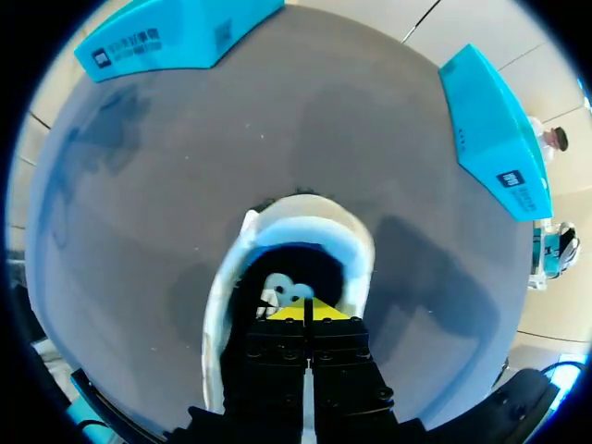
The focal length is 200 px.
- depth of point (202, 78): 17.2 centimetres
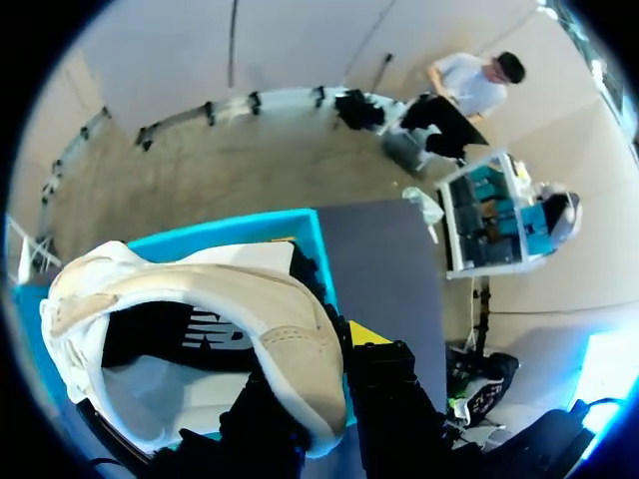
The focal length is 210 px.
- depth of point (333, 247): 40.4 centimetres
